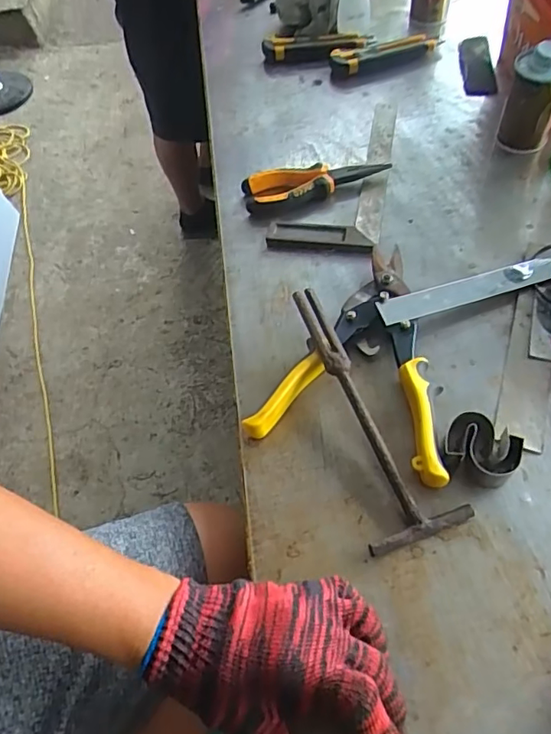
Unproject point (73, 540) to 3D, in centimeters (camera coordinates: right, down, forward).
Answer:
(-12.1, 10.4, 32.7)

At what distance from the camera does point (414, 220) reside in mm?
567

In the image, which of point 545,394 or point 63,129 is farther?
point 63,129

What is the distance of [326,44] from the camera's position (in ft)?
2.45

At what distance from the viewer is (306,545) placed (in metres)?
0.40

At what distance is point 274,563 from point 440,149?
49.1 cm

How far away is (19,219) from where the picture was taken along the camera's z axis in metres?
1.82

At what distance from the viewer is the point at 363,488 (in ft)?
1.37

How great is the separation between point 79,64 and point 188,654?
2496 millimetres

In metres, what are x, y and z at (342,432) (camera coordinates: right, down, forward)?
(0.055, 0.053, 0.445)

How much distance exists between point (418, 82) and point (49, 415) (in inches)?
44.24

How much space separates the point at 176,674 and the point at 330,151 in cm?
55.8

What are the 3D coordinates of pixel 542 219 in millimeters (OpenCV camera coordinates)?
(273, -151, 558)

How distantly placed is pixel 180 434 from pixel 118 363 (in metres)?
0.29

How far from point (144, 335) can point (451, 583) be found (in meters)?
1.23

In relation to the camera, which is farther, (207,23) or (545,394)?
(207,23)

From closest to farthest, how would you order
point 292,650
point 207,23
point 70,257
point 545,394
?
point 292,650 → point 545,394 → point 207,23 → point 70,257

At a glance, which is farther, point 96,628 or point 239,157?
point 239,157

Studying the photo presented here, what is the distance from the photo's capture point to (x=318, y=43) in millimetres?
751

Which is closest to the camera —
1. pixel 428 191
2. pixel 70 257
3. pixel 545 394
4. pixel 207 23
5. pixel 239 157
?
pixel 545 394

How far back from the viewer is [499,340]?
478 mm

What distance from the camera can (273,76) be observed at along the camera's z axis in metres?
0.75

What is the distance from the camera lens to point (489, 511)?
1.308ft
